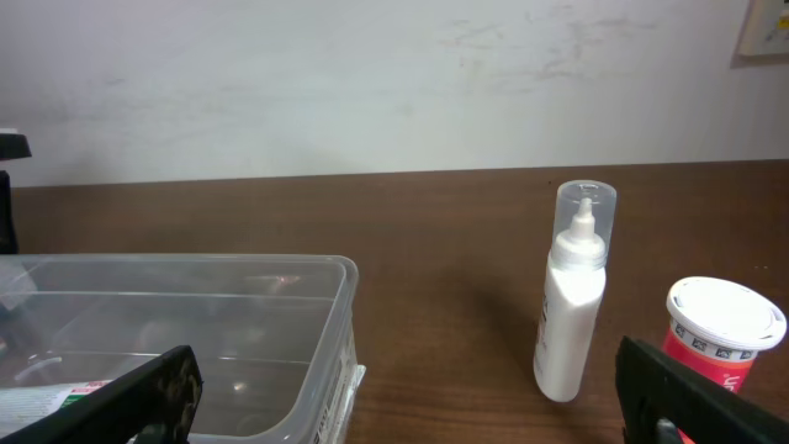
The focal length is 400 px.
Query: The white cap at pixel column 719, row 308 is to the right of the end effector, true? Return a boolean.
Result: true
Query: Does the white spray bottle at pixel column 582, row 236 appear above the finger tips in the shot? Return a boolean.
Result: True.
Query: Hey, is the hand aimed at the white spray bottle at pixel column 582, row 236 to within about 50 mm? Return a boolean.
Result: false
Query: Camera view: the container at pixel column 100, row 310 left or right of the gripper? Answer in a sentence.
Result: To reach the container at pixel column 100, row 310, the hand has to go left.
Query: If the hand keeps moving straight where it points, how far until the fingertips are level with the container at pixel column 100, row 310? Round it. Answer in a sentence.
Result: Depth-wise, along the approach, the container at pixel column 100, row 310 lies in front of the fingers by 19 cm.
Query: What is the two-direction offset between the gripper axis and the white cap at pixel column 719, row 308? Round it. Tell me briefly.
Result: The gripper should go 15 cm right and 4 cm down.
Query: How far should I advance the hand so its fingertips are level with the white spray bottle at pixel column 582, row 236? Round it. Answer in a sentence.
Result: Only counting the approach direction, the white spray bottle at pixel column 582, row 236 is forward of the fingertip plane by 12 cm.
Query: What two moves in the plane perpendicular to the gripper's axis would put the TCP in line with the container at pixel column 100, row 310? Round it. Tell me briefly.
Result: Go 24 cm left and 13 cm down.
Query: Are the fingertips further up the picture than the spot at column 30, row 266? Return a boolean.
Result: False.
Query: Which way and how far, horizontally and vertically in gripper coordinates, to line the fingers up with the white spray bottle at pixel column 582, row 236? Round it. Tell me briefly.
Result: Shift 10 cm right and 3 cm down.
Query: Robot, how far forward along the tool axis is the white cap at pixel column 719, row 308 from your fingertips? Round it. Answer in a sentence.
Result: The remaining forward travel before the fingers are even with the white cap at pixel column 719, row 308 is 8 cm.
